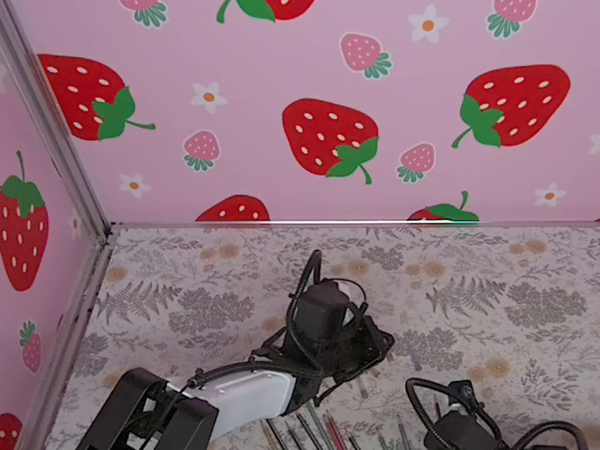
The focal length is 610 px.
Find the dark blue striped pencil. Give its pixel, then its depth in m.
(289, 428), 0.962 m
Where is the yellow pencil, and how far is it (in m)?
(271, 437), 0.947 m
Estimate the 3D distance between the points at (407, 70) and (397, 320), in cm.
43.1
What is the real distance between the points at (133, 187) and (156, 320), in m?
0.29
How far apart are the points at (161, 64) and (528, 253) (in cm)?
75.3
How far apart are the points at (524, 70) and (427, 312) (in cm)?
44.4
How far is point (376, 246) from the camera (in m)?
1.22
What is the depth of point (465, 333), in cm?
107.6
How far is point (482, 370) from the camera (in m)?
1.03
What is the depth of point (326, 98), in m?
1.06
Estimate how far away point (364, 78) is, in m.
1.03
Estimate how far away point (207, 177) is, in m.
1.18
